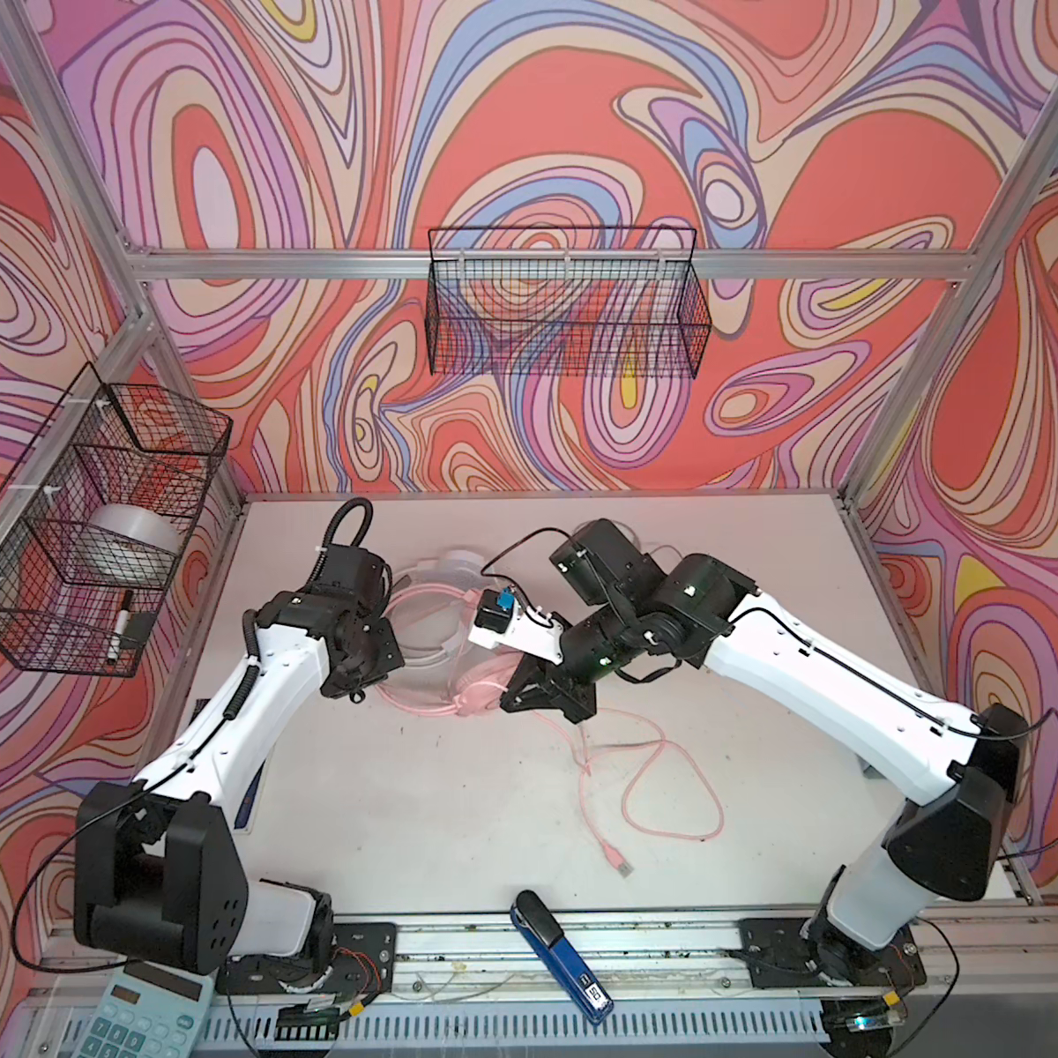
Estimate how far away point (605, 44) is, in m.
0.771
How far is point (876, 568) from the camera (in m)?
1.196
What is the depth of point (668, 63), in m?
0.785
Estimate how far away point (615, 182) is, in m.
0.883
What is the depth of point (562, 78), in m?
0.791
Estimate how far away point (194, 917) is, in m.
0.412
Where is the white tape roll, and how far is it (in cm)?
(116, 541), 70.9 cm
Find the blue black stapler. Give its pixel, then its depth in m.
(582, 983), 0.694 m
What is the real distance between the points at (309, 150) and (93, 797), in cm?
80.4
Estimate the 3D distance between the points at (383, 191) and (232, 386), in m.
0.419
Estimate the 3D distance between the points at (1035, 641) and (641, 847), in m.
0.574
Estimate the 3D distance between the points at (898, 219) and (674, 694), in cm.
75.6
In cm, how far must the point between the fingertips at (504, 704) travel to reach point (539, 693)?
4.0
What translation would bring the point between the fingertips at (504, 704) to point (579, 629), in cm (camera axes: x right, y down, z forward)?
7.3, -8.8, -7.5
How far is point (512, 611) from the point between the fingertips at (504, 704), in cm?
13.8
